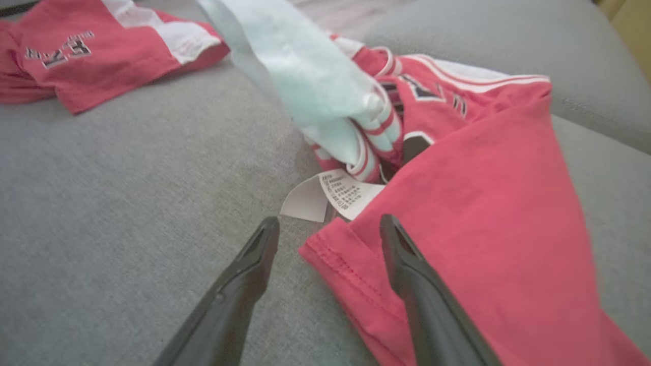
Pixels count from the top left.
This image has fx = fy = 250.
Input: The care label at pixel column 330, row 195 is how far from the camera?
Output: 12.1 centimeters
Input: Point column 332, row 66 is how far from the camera?
Output: 10.7 centimeters
Input: Point column 216, row 93 is how far from the camera?
Output: 21.2 centimeters
Input: Point column 391, row 250 is how far from the camera?
Output: 8.7 centimeters
Input: Point column 161, row 308 is how far from the camera?
Output: 11.3 centimeters
Input: Point column 292, row 71 is how far from the camera?
Output: 10.0 centimeters
